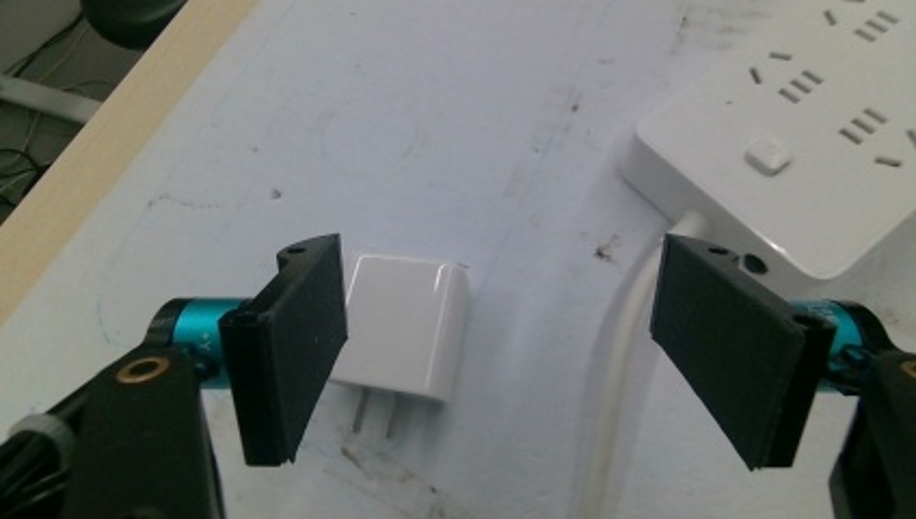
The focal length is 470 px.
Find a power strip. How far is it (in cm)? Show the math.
Location: (776, 148)
Edge pixels: (736, 49), (888, 232)
Apparent size = sqrt((888 - 736)**2 + (232 - 49)**2) = 238 px
Real size ~ 8.7 cm
Depth = focal length * real size / apparent size = 470 * 8.7 / 238 = 17.2 cm
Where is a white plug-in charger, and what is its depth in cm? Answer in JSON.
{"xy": [405, 290], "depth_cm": 16.9}
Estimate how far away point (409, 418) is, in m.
0.180
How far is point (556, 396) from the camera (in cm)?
17.5
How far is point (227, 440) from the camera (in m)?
0.187
